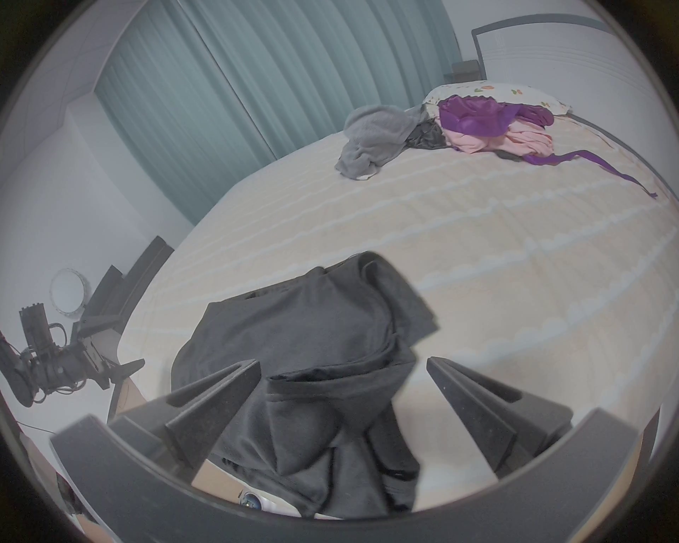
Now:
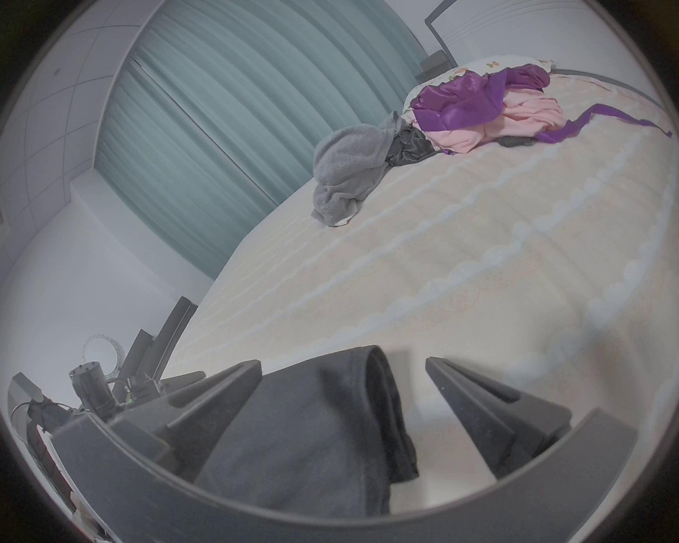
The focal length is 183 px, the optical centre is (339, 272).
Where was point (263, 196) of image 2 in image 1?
[264, 146]
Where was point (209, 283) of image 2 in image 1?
[191, 224]
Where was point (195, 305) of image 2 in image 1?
[171, 247]
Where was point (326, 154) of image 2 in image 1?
[360, 121]
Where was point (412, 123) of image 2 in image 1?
[434, 118]
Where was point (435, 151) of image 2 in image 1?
[447, 145]
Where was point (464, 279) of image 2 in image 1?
[454, 219]
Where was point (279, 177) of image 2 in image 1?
[285, 131]
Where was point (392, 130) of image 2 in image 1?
[416, 118]
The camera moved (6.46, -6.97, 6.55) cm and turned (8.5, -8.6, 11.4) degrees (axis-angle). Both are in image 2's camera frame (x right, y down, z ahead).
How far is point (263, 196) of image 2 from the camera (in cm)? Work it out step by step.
Same point in image 1: (264, 146)
Lens distortion: too large to triangulate
Depth ≈ 152.2 cm
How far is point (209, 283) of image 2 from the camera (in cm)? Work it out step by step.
Same point in image 1: (191, 224)
Lens distortion: too large to triangulate
Depth ≈ 226.2 cm
